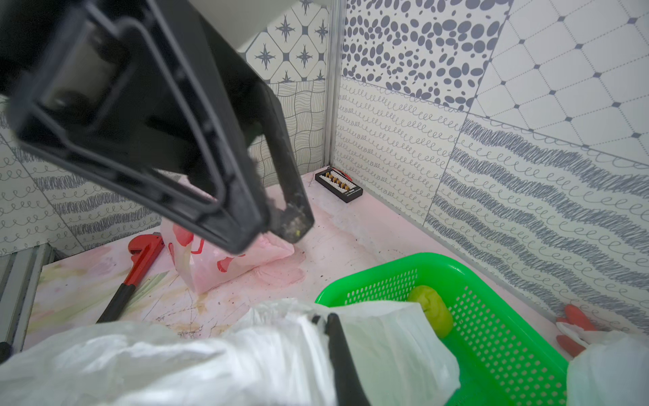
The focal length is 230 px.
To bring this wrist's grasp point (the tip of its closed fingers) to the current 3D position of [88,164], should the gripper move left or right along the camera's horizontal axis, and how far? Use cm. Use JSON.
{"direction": "left", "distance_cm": 7.1}

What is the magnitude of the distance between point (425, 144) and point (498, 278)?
309 millimetres

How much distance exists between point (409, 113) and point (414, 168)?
0.124 meters

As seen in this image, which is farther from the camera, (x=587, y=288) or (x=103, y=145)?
(x=587, y=288)

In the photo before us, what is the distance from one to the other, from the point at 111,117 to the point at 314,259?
429 mm

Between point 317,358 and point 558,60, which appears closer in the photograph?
point 317,358

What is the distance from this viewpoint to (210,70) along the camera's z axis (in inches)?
2.71

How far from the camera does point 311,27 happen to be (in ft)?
1.937

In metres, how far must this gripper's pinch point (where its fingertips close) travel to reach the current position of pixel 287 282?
0.354

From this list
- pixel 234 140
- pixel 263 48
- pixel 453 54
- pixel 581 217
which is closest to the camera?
pixel 234 140

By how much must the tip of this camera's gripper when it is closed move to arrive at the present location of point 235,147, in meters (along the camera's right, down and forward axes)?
(-0.025, -0.064, -0.031)

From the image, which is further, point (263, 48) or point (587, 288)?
point (263, 48)

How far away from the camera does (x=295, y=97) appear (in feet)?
2.142

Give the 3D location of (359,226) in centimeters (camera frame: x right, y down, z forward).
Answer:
(9.3, 6.4, 55.9)

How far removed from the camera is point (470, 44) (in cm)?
40.8

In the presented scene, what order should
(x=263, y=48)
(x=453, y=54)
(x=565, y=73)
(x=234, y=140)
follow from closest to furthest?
(x=234, y=140) → (x=565, y=73) → (x=453, y=54) → (x=263, y=48)

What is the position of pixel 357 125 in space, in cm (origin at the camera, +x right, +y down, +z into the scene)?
(10.8, -20.5, 68.4)

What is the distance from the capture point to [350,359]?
70mm

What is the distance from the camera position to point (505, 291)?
17.30 inches

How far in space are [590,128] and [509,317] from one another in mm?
279

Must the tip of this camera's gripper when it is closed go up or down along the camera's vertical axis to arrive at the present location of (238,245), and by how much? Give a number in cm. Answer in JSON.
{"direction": "up", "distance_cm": 3.8}

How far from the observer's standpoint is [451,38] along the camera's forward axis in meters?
0.429

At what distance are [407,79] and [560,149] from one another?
0.304 metres

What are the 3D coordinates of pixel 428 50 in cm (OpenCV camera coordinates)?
(22.0, -28.4, 46.7)

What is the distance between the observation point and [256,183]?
0.214 feet

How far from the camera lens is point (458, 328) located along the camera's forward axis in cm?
36.0

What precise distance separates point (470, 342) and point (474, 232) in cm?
23.1
